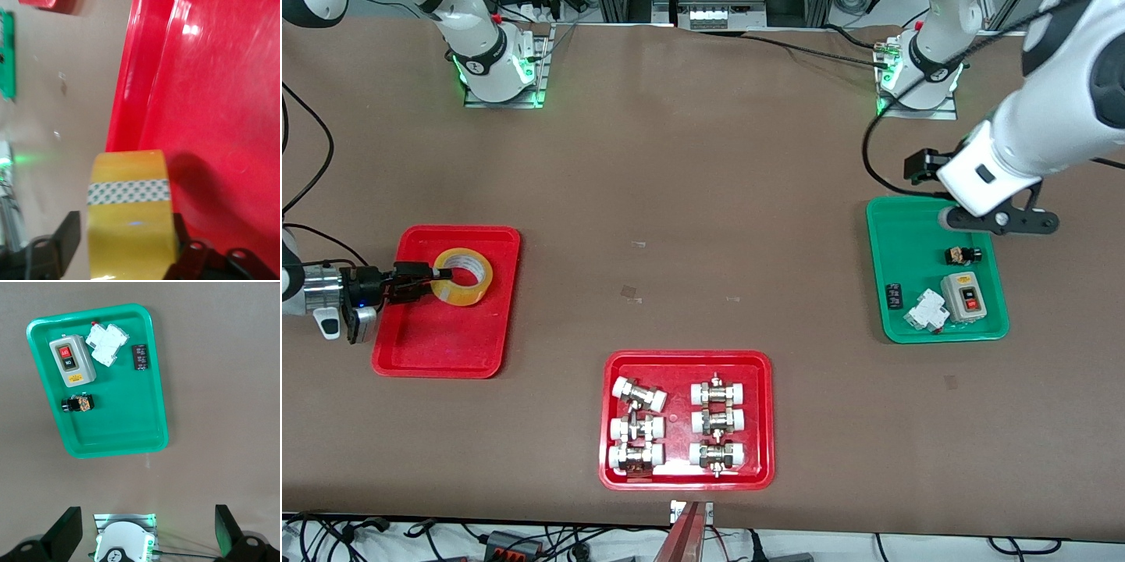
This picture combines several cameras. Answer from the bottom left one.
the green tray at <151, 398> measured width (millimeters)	263
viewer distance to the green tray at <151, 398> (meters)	0.536
